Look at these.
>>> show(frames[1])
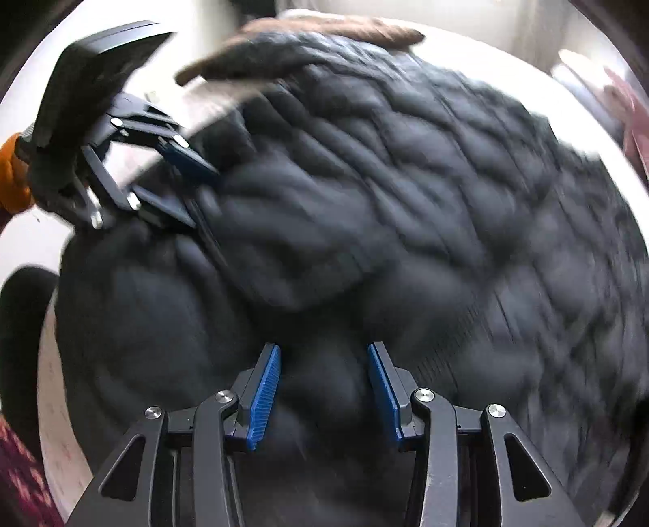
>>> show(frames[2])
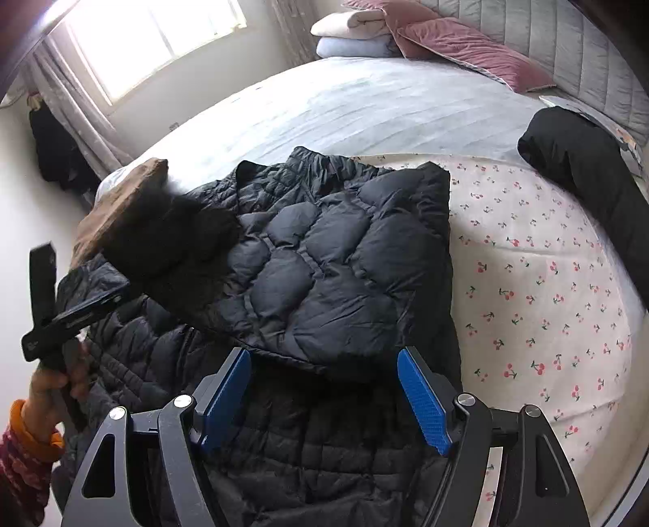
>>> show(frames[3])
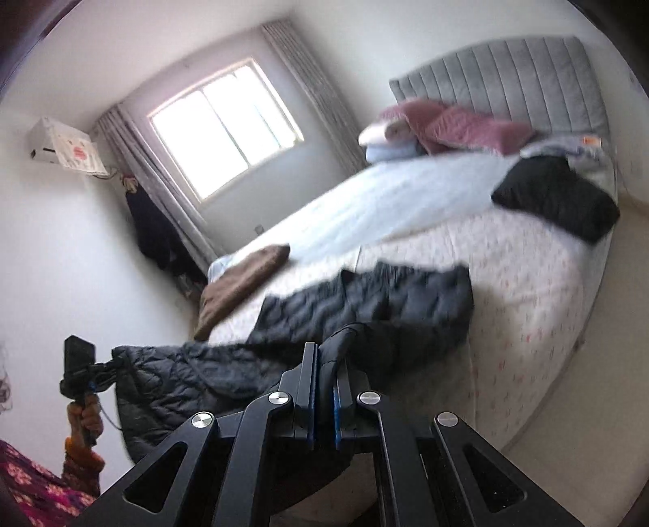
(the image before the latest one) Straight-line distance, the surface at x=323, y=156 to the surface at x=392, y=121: 9.2 in.
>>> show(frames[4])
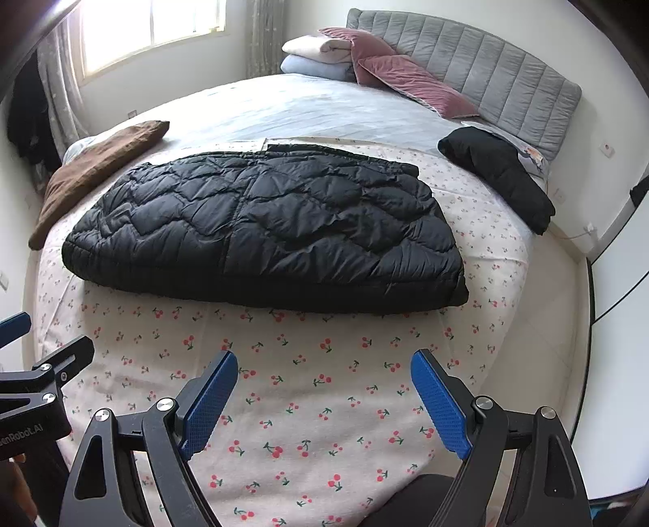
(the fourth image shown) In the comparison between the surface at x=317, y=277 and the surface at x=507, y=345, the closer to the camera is the surface at x=317, y=277.
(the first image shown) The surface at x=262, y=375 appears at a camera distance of 3.7 in.
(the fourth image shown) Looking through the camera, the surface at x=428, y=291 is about 10.1 in away.
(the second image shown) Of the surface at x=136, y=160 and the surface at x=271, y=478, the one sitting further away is the surface at x=136, y=160.
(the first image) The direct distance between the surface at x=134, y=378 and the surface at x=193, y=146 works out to 7.5 in.
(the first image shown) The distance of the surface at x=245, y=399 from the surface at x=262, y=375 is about 0.7 in.
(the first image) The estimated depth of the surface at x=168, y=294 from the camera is 5.3 in.
